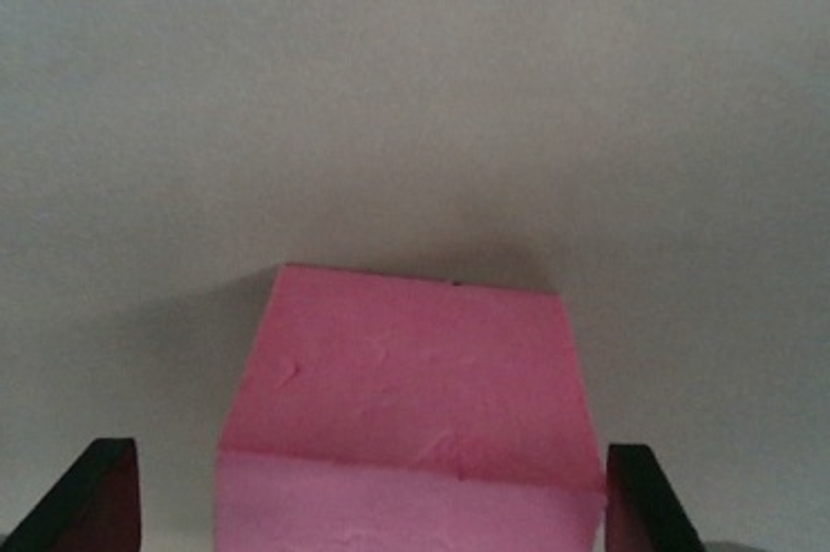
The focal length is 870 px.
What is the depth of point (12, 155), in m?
0.18
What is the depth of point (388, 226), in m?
0.18
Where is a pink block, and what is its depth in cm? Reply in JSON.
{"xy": [410, 490], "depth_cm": 13.1}
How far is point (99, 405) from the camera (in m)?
0.20
